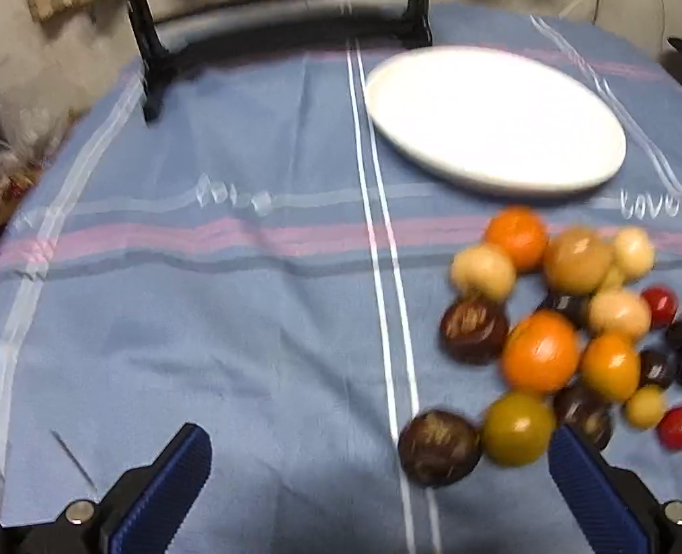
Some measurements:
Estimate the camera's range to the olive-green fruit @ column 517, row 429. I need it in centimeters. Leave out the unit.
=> 18
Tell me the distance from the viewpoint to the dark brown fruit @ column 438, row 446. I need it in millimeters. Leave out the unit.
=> 187
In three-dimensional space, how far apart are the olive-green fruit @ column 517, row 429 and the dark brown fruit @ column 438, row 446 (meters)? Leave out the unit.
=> 0.04
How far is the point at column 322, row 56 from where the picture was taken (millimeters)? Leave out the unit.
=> 486
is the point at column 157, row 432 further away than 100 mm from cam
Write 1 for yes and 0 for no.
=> 1
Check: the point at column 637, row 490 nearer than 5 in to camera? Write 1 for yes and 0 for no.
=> 1
